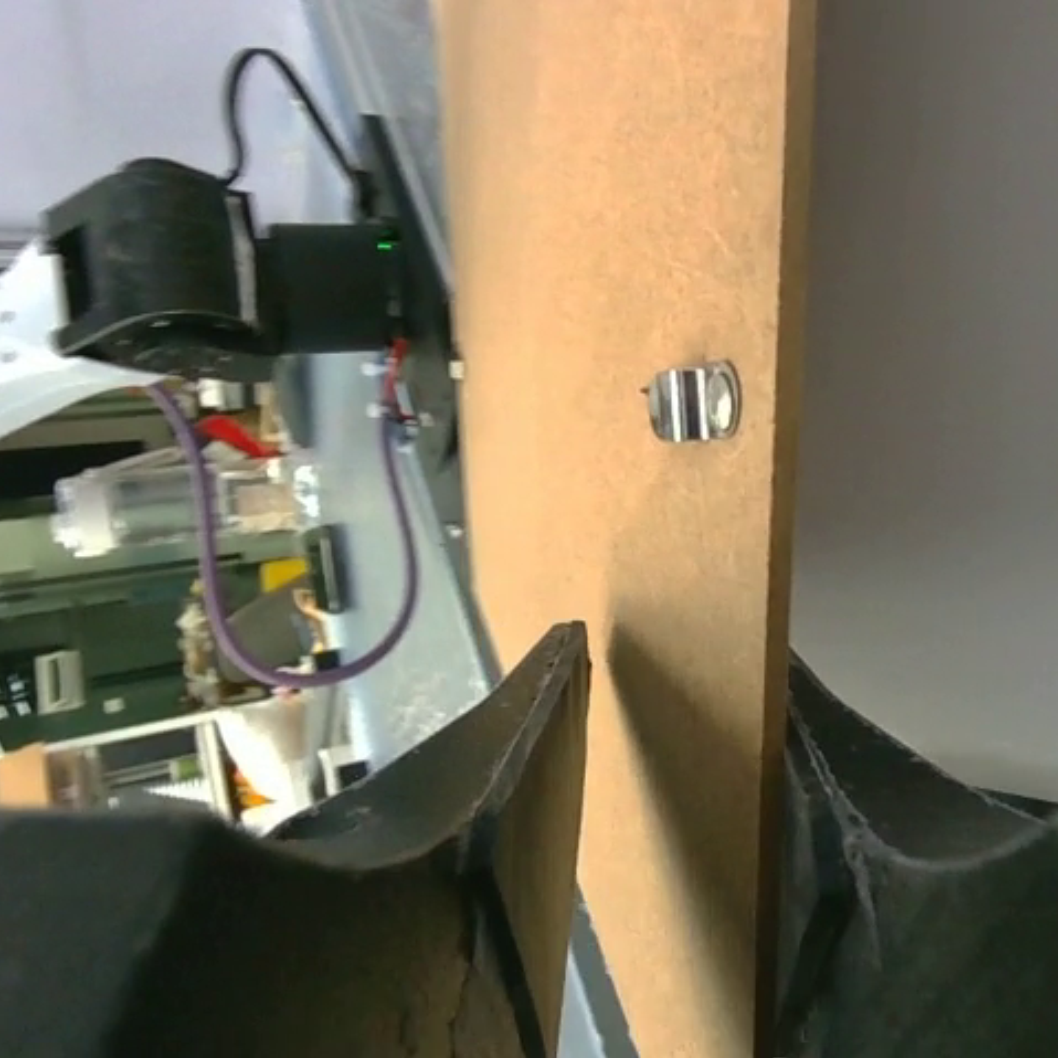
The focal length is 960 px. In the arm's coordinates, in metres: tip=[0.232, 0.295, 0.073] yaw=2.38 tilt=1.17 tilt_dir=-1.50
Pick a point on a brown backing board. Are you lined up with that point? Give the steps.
Brown backing board: pixel (626, 104)
Spot straight below the gripper: (660, 640)
Error right in the image ≈ 0.001 m
Error up in the image ≈ 0.077 m
Image right, in the arm's axes = (cos(yaw), sin(yaw)) = (cos(2.38), sin(2.38)) = (-0.724, 0.690)
Image up, in the arm's axes = (-sin(yaw), cos(yaw)) = (-0.690, -0.724)
Move = error right * image right + error up * image up = 0.001 * (-0.724, 0.690) + 0.077 * (-0.690, -0.724) = (-0.054, -0.055) m
Target = tip + move = (0.232, 0.295) + (-0.054, -0.055) = (0.178, 0.240) m
Length of the move = sqrt((-0.054)^2 + (-0.055)^2) = 0.077 m
Lined up (within 0.02 m)? 0.077 >= 0.02, so no
